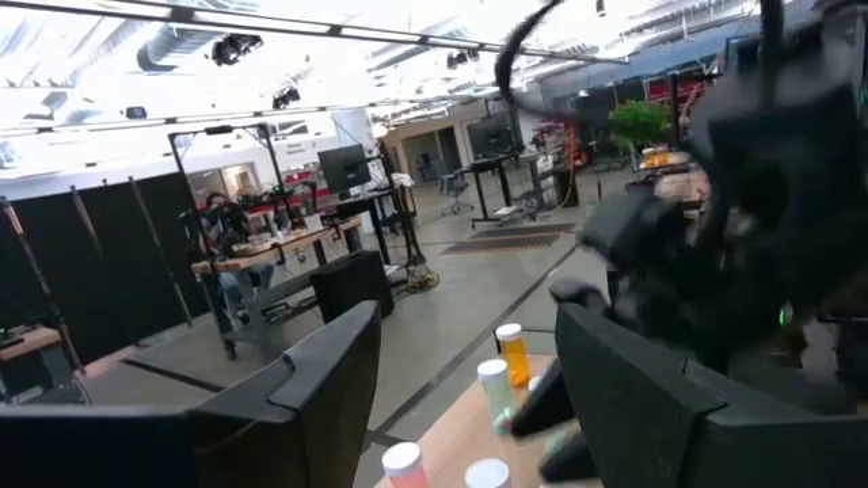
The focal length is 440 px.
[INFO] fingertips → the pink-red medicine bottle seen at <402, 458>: 218 mm
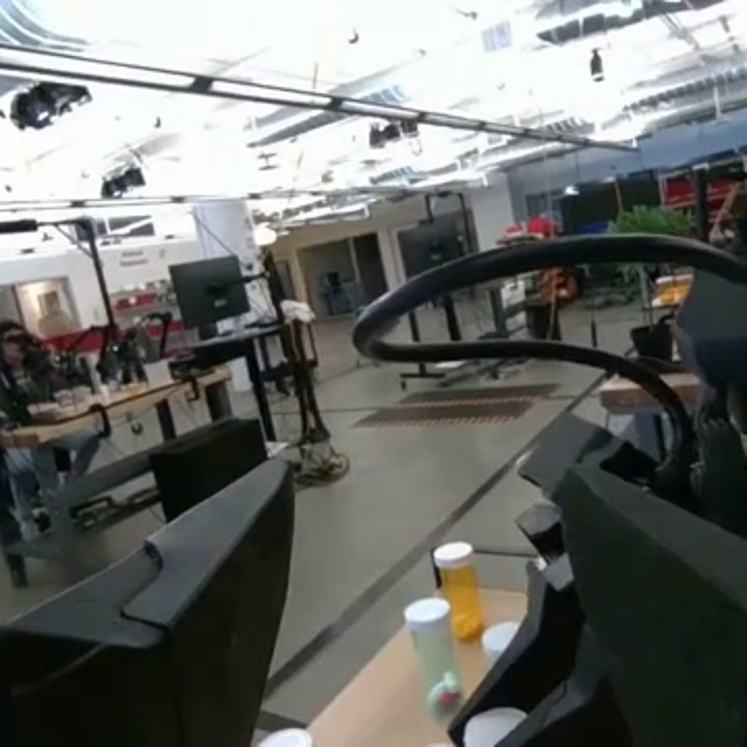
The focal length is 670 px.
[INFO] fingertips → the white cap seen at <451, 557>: 355 mm
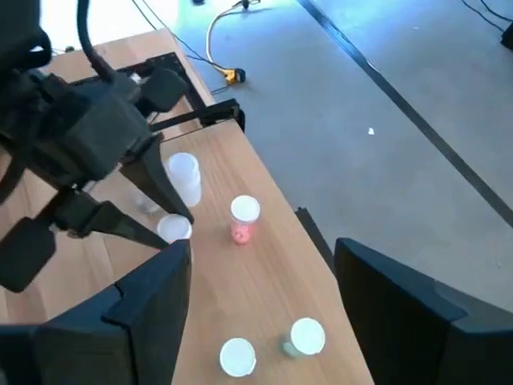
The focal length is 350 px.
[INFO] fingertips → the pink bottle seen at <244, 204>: 206 mm
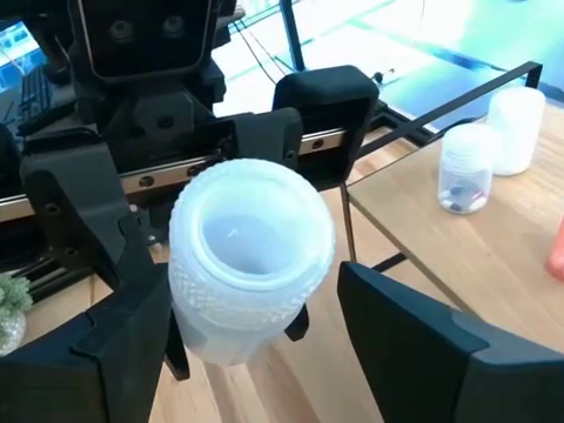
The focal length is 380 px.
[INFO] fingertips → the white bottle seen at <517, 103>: 267 mm
